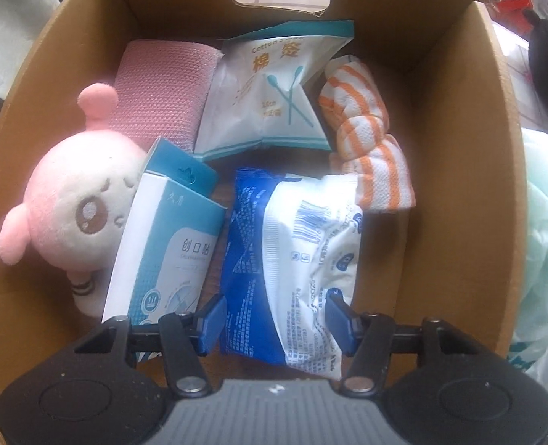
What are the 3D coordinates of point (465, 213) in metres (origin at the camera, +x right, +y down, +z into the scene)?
(0.109, -0.006, 0.136)

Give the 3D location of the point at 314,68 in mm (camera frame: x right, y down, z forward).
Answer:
(27, -105, 171)

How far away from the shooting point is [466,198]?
0.136 metres

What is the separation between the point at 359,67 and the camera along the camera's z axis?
0.184 m

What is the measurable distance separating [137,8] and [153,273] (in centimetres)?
22.5

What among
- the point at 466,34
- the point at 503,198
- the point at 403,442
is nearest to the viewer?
the point at 403,442

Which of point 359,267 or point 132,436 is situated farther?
point 359,267

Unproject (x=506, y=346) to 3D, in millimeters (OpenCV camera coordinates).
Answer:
(106, 55, 88)

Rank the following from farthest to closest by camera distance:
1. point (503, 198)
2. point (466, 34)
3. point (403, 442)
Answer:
point (466, 34)
point (503, 198)
point (403, 442)

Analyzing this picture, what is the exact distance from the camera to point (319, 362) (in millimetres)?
139

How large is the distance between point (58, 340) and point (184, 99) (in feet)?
0.686

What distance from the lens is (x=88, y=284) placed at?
0.156 meters

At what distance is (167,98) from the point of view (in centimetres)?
18.4

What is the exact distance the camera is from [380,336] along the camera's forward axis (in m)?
0.081

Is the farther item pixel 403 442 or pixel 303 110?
pixel 303 110

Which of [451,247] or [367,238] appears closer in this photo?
[451,247]

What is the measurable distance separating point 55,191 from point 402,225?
0.749ft

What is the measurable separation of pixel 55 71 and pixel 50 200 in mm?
92

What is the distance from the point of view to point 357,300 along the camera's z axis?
0.198 meters

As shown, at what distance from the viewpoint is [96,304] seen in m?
0.162

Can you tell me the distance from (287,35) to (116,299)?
0.702 feet

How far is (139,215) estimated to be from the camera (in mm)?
130

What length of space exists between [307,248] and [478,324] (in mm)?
97
